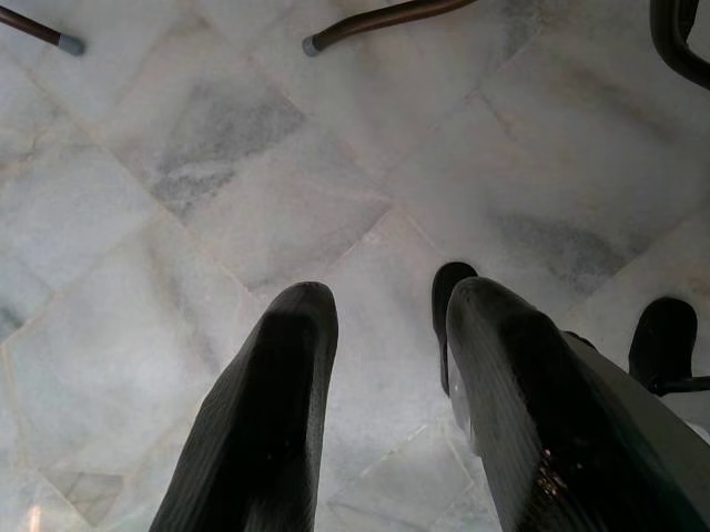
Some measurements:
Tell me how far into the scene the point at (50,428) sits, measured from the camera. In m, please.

0.720 meters.

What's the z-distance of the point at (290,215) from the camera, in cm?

66.6 centimeters.

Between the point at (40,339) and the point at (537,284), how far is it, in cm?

76.8 centimeters.

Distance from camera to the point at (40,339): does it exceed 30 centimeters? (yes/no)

Yes.

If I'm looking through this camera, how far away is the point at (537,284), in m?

0.629 meters.

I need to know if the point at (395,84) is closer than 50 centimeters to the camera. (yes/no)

No.

